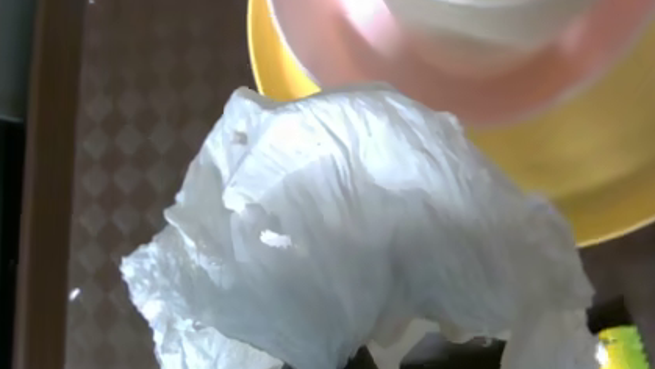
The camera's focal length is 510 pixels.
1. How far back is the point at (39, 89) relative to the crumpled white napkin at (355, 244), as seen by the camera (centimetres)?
Around 15.1 cm.
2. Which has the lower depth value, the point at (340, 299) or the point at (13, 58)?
The point at (340, 299).
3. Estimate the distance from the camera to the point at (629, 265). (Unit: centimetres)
Around 17.5 cm.
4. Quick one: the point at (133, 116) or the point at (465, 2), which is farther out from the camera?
The point at (133, 116).
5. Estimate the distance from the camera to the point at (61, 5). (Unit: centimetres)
Around 25.2 cm.
